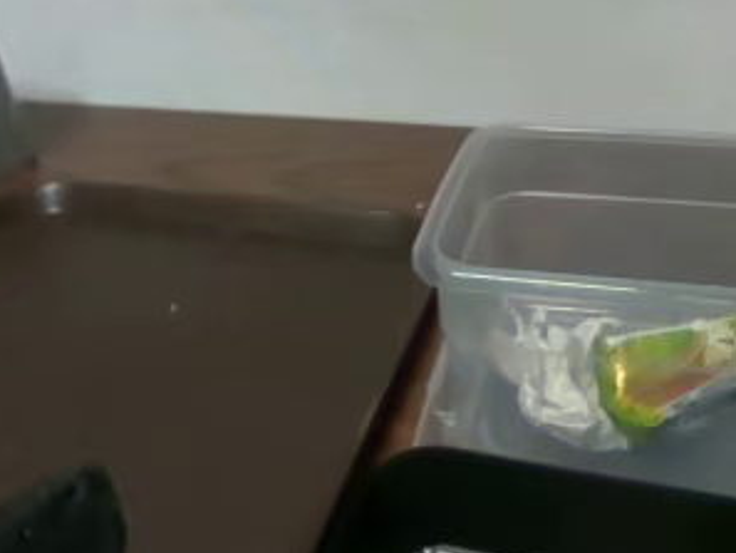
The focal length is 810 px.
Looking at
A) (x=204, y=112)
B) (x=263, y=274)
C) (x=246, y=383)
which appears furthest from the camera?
(x=204, y=112)

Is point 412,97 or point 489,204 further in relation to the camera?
point 412,97

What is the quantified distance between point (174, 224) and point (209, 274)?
0.066m

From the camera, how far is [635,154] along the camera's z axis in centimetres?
34.2

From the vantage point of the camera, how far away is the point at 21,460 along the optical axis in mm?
355

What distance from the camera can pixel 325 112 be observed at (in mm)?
644

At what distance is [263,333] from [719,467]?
223mm

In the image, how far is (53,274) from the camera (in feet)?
1.568

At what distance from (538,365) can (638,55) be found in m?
0.330

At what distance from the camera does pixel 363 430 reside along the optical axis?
0.339m

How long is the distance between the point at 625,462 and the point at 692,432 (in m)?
0.031

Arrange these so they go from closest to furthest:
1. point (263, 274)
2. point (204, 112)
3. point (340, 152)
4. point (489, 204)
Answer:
point (489, 204), point (263, 274), point (340, 152), point (204, 112)

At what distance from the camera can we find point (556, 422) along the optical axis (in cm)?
29.1

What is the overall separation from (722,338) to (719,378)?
0.016 metres

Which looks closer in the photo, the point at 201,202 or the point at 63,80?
the point at 201,202

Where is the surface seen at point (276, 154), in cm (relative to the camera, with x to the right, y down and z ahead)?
(-6.4, -8.9, 59.7)

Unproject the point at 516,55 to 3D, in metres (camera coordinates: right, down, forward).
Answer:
(0.108, -0.160, 0.568)

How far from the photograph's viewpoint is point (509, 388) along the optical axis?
12.22 inches

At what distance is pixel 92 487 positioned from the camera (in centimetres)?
10.1

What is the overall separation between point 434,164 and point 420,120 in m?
0.071

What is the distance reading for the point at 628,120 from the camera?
566mm

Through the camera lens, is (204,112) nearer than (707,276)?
No

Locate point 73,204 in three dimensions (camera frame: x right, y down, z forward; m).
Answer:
(-0.183, -0.047, 0.543)
